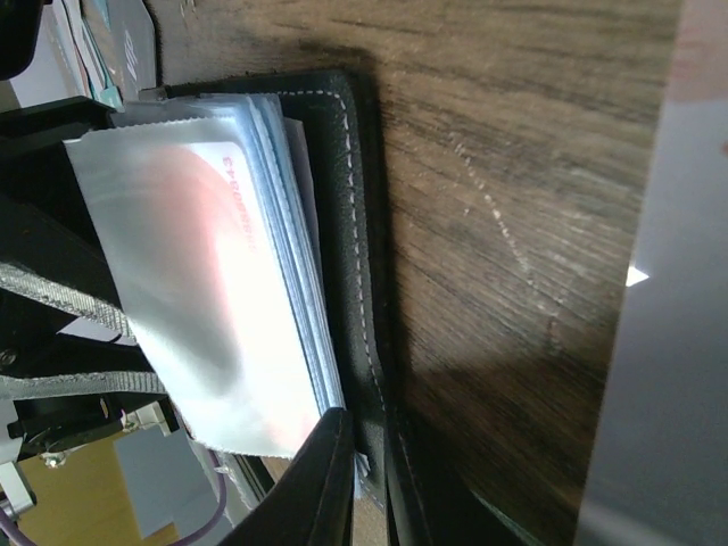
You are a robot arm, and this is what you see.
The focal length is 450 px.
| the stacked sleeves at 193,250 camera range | 0.097 m |
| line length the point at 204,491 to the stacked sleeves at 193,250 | 3.955 m |
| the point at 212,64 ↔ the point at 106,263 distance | 0.059 m |
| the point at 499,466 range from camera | 0.073 m |
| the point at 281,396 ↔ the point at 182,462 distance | 4.052 m |
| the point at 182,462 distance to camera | 3.580 m |
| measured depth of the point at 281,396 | 0.106 m |
